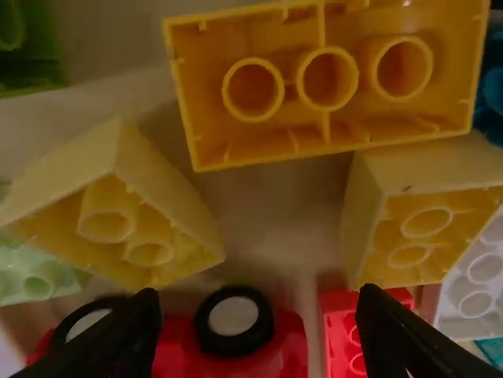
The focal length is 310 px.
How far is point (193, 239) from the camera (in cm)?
9.1
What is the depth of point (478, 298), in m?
0.117
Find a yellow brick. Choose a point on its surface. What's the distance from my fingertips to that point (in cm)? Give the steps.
Where the fingertips would meet: at (259, 303), depth ≈ 9.5 cm
Yellow brick: at (324, 134), depth ≈ 8.0 cm
Ahead = object depth - fingertip depth = 8.0 - 9.5 = -1.5 cm
Right of the fingertips ≈ 1.7 cm
Down from the fingertips ≈ -4.9 cm
Total distance = √(ahead² + right² + down²) = √((-1.5)² + 1.7² + (-4.9)²) = 5.4 cm
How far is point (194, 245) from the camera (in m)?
0.097
